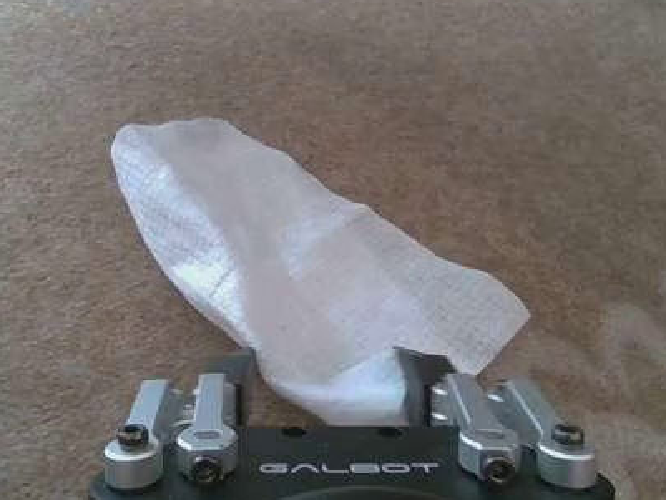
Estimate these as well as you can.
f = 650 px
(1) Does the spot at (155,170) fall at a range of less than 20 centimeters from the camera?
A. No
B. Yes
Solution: A
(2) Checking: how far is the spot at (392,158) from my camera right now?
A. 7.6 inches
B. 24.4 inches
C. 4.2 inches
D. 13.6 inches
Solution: D
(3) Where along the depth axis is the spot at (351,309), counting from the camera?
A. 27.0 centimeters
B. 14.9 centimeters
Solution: A
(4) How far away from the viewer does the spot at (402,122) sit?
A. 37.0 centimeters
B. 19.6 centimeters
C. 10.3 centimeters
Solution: A
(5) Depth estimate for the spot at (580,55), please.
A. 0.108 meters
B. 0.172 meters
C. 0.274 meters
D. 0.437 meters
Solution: D
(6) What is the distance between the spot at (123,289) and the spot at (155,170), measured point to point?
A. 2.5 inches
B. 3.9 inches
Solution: A
